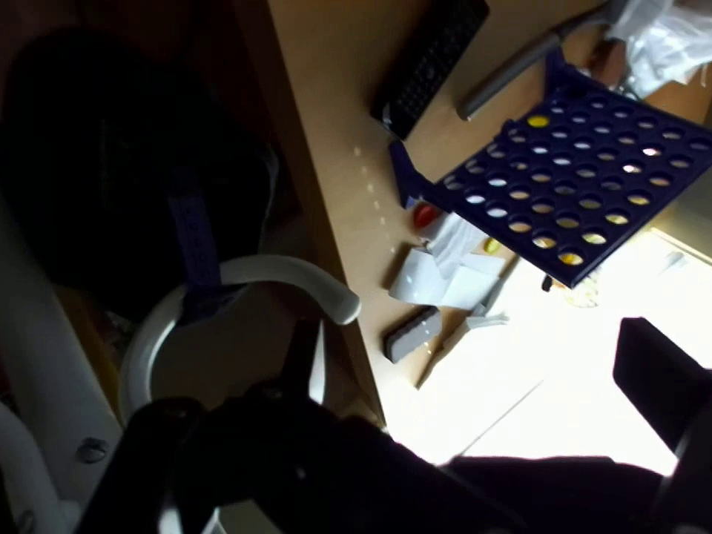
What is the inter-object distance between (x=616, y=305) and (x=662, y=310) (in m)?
0.110

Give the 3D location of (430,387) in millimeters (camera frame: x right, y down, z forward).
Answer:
(141, 228, 1026)

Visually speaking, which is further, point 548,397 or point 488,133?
point 548,397

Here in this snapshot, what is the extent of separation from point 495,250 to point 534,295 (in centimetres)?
24.9

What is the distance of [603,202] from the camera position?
1.811ft

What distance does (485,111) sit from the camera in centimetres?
66.6

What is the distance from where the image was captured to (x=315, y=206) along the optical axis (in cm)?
61.4

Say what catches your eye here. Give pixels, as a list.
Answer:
- cap (136, 178)

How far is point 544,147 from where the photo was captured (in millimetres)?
621

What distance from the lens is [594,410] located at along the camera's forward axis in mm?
1333

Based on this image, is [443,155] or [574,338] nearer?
[443,155]

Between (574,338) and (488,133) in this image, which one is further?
(574,338)

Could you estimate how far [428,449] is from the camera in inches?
47.20

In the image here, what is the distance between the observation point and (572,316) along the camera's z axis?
1283 mm

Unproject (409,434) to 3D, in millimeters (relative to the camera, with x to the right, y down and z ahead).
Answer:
(106, 334, 1081)

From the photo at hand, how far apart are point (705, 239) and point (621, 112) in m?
0.950

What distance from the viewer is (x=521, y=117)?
659 mm

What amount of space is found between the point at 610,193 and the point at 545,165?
0.254 ft
